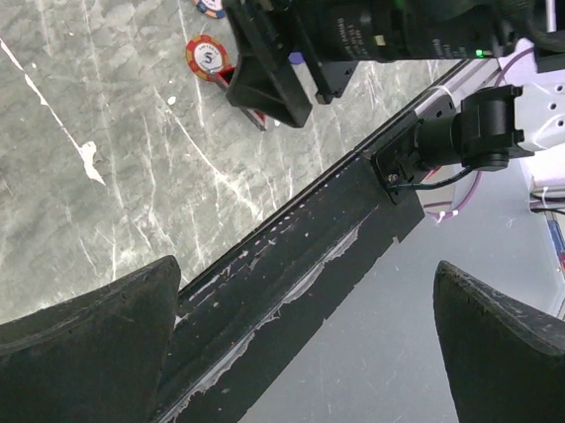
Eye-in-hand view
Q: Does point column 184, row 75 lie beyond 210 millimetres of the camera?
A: yes
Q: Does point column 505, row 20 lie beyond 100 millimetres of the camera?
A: yes
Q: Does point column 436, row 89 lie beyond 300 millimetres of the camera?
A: yes
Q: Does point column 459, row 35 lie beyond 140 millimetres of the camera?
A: yes
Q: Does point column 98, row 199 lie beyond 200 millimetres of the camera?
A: yes
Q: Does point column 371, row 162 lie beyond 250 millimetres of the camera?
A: yes
